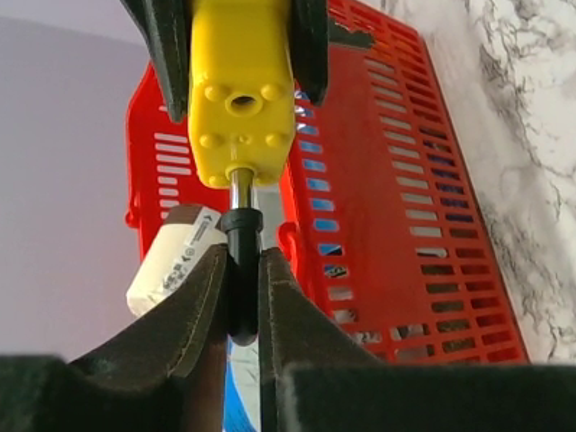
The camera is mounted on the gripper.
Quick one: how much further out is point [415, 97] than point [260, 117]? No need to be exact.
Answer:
Point [415, 97] is 0.40 m farther back.
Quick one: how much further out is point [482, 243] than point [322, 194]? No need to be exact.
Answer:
Point [482, 243] is 0.11 m farther back.
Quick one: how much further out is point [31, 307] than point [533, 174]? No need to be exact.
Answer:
Point [31, 307] is 0.23 m farther back.
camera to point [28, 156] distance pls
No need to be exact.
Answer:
Somewhere near 0.79 m.
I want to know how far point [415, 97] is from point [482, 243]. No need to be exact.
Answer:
My estimate is 0.15 m.
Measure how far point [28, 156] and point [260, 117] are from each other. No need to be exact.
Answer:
Best guess: 0.76 m.
